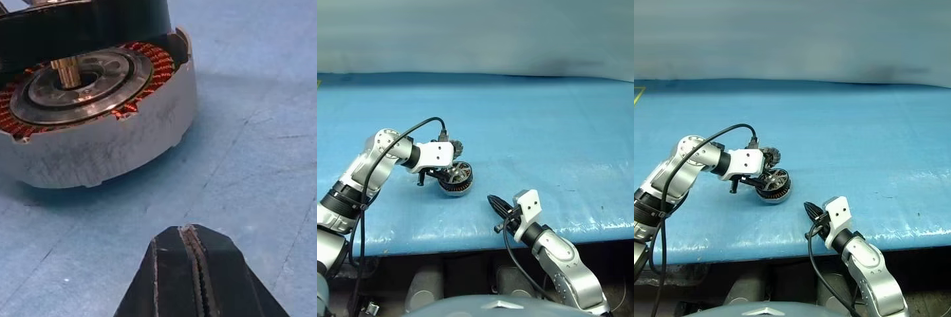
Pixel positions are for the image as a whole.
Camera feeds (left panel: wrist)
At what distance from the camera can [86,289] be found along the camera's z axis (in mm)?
135

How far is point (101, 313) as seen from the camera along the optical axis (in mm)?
127

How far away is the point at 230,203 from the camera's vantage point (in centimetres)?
15.3

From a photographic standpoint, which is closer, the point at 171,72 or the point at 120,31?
the point at 120,31

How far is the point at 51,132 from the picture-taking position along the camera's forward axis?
140 mm

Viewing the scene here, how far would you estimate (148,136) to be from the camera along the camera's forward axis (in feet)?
0.50

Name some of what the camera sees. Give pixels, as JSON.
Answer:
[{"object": "housing", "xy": [79, 117]}]

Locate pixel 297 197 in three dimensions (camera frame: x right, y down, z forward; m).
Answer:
(0.049, 0.014, 0.150)

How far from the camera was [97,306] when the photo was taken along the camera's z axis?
0.13m

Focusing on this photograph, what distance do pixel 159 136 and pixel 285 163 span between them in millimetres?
50

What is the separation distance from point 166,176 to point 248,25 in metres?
0.13

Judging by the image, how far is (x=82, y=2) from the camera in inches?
5.44

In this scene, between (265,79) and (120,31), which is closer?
(120,31)

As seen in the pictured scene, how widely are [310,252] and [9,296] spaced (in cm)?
10.0

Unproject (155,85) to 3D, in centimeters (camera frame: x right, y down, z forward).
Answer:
(-0.2, -2.9, 16.9)

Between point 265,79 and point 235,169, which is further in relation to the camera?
point 265,79

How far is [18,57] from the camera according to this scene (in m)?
0.14

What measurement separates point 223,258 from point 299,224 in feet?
0.23
